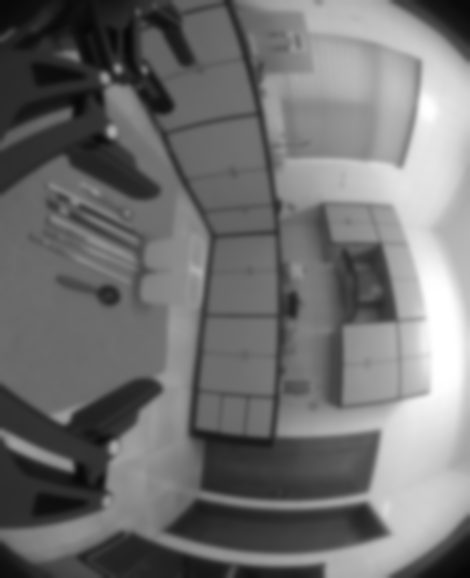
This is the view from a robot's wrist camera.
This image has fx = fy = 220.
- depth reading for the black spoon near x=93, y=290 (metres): 0.33
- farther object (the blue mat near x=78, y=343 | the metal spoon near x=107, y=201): metal spoon
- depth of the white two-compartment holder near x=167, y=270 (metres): 0.47
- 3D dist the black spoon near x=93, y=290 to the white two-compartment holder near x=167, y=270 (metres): 0.18
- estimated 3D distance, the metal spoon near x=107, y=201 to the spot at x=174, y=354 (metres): 1.46
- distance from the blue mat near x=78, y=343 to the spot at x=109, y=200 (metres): 0.26
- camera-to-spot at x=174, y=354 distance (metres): 1.64
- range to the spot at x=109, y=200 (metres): 0.35
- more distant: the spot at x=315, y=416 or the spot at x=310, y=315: spot at x=310, y=315
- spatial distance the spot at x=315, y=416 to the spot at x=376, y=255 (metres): 2.00
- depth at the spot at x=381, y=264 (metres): 2.07
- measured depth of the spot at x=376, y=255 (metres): 2.21
